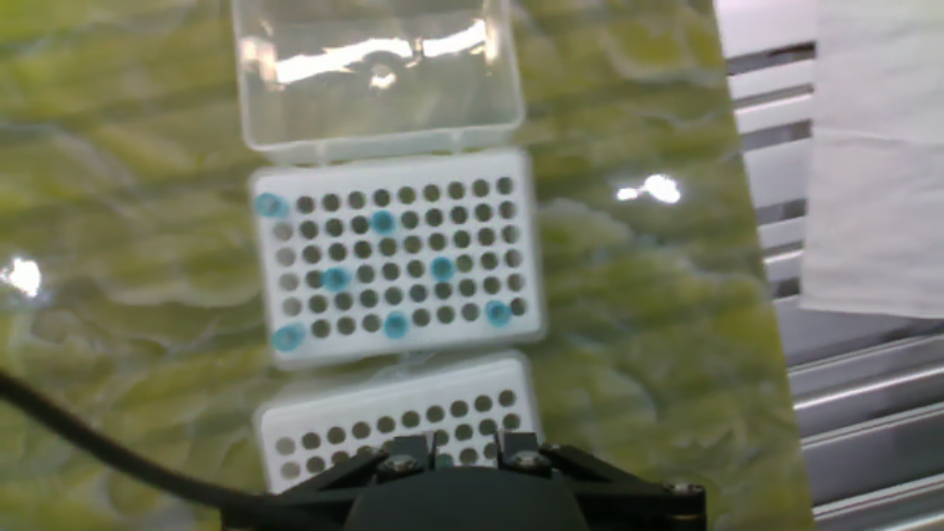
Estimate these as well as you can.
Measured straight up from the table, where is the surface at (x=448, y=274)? ~5.7 centimeters
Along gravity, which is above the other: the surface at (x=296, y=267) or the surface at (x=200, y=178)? The surface at (x=296, y=267)
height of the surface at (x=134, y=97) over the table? ~0.0 centimeters
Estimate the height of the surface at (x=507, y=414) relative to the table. ~5.3 centimeters
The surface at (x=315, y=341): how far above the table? ~5.8 centimeters
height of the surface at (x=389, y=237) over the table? ~5.4 centimeters
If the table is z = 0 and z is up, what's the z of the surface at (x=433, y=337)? ~5.6 centimeters
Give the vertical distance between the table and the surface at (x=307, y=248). ~5.4 centimeters
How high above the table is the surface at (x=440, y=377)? ~5.1 centimeters
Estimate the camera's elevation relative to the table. ~33.5 centimeters
